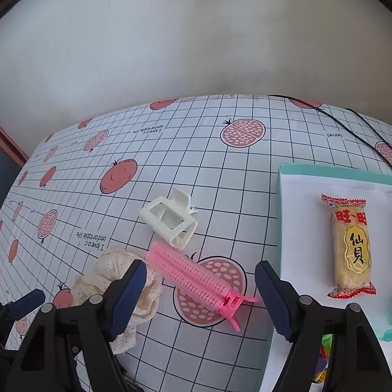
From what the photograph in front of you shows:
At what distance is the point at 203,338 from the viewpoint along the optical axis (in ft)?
0.418

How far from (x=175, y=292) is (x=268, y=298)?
4.13 inches

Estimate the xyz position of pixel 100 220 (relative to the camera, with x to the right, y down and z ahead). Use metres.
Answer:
(-0.132, 0.032, 0.232)

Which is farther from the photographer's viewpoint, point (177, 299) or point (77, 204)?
point (77, 204)

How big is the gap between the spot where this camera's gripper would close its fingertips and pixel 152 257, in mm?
54

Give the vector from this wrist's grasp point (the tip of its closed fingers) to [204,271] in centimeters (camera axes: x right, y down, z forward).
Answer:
(0.4, 1.3, 1.7)

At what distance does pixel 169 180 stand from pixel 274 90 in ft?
1.066

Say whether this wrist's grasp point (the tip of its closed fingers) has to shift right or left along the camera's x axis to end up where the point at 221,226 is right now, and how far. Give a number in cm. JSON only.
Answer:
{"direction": "right", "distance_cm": 2.2}

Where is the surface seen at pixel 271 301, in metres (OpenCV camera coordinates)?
(0.037, 0.051, 0.075)

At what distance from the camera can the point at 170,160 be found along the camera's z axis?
258mm

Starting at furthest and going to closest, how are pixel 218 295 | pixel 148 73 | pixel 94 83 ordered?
pixel 94 83, pixel 148 73, pixel 218 295

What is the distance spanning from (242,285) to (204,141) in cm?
19.6

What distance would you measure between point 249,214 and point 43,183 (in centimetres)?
49.3

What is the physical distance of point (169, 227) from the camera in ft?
0.559

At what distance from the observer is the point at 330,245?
0.137 metres

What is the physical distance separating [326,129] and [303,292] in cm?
24.0

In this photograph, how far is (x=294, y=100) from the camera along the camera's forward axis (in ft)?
0.899

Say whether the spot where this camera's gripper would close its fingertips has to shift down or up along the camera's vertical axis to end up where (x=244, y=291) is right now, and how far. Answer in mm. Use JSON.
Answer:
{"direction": "down", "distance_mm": 35}

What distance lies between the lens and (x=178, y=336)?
5.22 inches

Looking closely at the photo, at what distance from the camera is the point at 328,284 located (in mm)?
120

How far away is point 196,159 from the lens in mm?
245

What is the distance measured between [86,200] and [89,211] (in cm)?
2.8

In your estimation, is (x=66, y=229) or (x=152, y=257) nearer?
(x=152, y=257)

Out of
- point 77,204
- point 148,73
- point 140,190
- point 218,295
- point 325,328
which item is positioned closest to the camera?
point 325,328

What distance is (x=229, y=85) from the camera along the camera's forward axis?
1.232 ft

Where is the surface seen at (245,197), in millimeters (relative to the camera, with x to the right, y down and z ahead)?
(53, 1, 195)

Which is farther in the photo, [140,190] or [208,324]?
[140,190]
